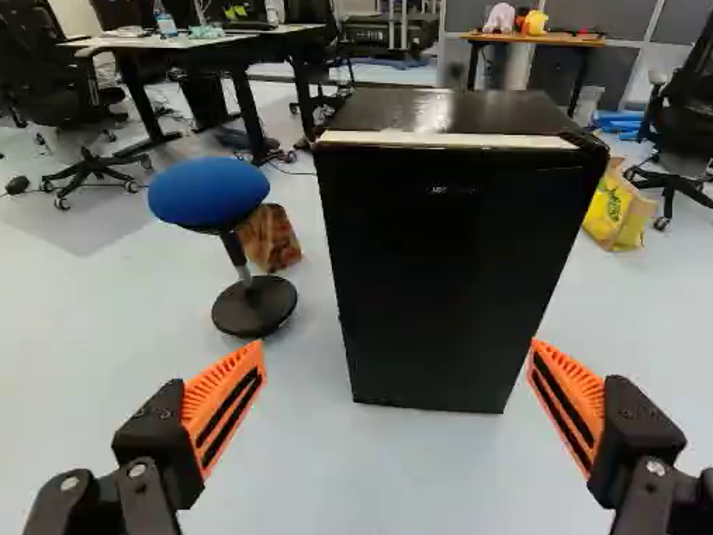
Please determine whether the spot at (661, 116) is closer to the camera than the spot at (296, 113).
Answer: yes
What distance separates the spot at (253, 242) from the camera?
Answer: 5.1 ft
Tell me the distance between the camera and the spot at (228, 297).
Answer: 4.3 ft
